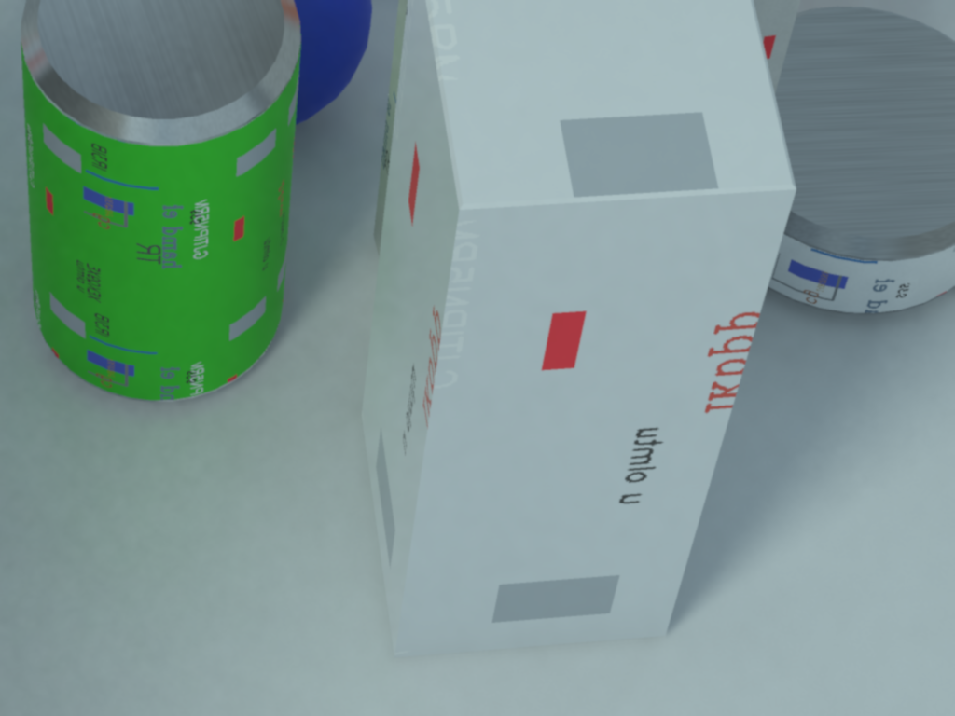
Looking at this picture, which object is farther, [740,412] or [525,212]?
[740,412]

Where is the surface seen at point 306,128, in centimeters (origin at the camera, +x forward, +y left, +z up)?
(90.6, 4.8, 6.4)

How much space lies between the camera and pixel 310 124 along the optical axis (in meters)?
0.91

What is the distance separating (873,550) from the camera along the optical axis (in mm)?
849

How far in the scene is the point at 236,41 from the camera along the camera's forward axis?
0.77 m

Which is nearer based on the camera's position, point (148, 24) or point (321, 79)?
point (148, 24)

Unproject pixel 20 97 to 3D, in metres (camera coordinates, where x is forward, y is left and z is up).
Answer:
(0.903, 0.127, 0.072)

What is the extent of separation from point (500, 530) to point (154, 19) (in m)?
0.15

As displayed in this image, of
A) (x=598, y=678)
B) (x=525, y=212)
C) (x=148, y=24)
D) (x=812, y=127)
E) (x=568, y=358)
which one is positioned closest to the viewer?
(x=525, y=212)

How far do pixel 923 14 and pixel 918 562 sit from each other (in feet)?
0.60

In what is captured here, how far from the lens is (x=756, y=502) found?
85.3 cm

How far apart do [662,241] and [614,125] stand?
0.03m

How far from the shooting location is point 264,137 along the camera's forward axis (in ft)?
2.53

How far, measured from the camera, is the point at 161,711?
31.73 inches

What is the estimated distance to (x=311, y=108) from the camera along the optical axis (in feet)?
2.87

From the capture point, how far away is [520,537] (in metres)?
0.77

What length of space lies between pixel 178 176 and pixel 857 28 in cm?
22.4

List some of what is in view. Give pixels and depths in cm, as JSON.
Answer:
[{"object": "can", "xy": [159, 185], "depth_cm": 76.8}]
